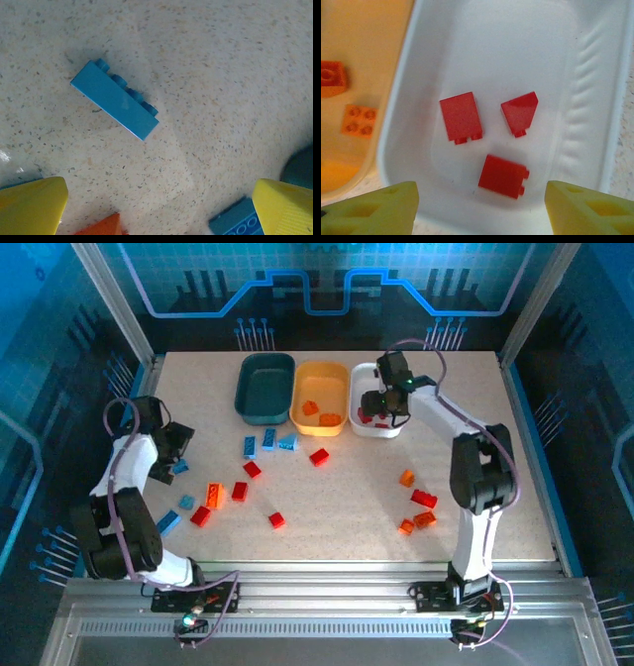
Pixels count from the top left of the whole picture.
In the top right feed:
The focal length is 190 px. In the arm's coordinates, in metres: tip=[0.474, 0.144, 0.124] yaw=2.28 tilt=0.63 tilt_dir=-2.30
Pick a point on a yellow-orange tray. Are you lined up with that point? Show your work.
Yellow-orange tray: pixel (365, 58)
Going straight down, the gripper lands at: (489, 171)
Offset right in the image: about -0.144 m
Offset up in the image: about 0.126 m
Image right, in the arm's axes = (cos(yaw), sin(yaw)) = (cos(2.28), sin(2.28)) = (-0.651, 0.759)
Image up, in the arm's axes = (-sin(yaw), cos(yaw)) = (-0.759, -0.651)
Move = offset right * image right + offset up * image up = -0.144 * (-0.651, 0.759) + 0.126 * (-0.759, -0.651) = (-0.002, -0.191) m
Target = tip + move = (0.474, 0.144) + (-0.002, -0.191) = (0.472, -0.047) m
Distance to move = sqrt((-0.002)^2 + (-0.191)^2) = 0.191 m
Lined up (within 0.02 m)? 0.191 >= 0.02, so no
